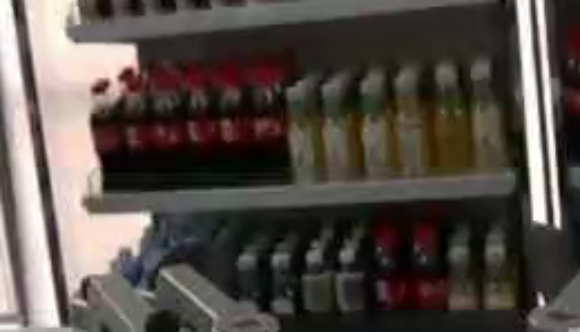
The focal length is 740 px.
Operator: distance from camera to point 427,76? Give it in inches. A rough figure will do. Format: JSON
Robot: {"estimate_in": 56}
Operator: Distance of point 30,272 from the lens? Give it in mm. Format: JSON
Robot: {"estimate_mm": 2456}
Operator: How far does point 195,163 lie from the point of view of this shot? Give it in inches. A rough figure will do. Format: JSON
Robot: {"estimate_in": 61}
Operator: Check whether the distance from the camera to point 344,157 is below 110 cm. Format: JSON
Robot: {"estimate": false}
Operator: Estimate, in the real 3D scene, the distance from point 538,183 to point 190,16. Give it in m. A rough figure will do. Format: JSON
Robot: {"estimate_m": 0.74}
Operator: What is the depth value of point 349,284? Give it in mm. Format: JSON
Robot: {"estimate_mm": 1456}
